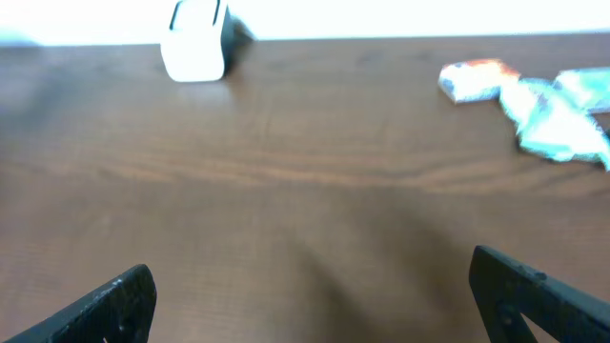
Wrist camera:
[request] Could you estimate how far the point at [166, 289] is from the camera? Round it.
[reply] 24 centimetres
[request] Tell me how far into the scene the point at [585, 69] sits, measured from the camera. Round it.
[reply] 41 centimetres
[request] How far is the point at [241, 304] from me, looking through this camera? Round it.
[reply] 23 centimetres
